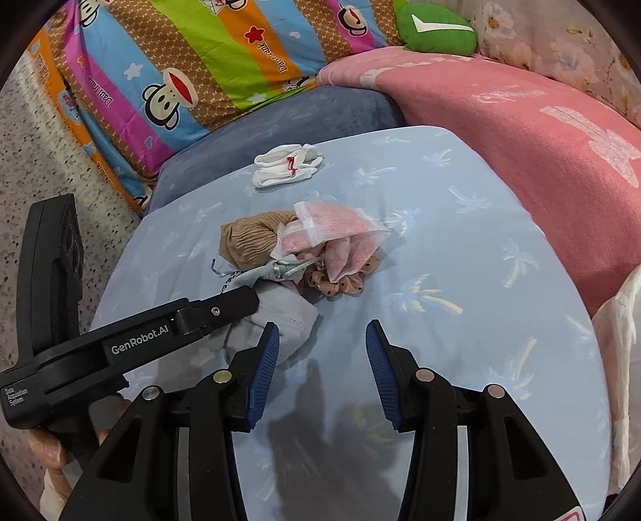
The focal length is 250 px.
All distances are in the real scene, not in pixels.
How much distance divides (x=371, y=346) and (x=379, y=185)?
0.678 ft

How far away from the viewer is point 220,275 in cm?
25.0

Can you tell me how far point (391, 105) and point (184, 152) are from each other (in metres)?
0.67

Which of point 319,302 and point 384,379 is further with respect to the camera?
point 319,302

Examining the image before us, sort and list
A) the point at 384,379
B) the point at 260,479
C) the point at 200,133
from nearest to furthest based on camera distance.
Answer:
the point at 384,379 < the point at 260,479 < the point at 200,133

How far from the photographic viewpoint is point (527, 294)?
5.61 inches

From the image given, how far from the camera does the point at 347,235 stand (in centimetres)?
16.1

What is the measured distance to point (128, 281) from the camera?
0.33 metres

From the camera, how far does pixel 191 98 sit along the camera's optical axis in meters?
0.60

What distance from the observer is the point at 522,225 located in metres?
0.18

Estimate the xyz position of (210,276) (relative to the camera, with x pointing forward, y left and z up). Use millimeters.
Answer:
(255, 123, -7)

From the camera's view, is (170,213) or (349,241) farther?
(170,213)

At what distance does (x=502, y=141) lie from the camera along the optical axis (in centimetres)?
28.2

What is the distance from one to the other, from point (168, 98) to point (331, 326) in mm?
878

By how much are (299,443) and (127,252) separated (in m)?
0.50

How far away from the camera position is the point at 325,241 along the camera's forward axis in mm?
157

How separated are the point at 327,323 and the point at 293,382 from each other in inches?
1.99

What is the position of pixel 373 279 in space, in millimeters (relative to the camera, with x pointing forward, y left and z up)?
(195, -41, -7)

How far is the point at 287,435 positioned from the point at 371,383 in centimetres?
6.8

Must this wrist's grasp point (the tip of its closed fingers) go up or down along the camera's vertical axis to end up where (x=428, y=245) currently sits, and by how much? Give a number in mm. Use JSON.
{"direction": "up", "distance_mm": 57}

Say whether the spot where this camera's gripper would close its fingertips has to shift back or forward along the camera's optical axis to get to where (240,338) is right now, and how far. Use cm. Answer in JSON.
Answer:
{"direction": "forward", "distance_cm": 1.9}

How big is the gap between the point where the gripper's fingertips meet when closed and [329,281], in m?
0.07

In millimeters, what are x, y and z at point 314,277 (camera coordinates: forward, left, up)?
(190, 6, -6)

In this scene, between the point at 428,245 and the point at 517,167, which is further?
the point at 517,167

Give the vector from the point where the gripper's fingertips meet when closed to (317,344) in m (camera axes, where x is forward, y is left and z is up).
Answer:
(0.045, 0.004, -0.018)

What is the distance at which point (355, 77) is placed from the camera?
0.59 metres

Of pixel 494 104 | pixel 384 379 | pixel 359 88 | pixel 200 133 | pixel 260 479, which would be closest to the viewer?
pixel 384 379
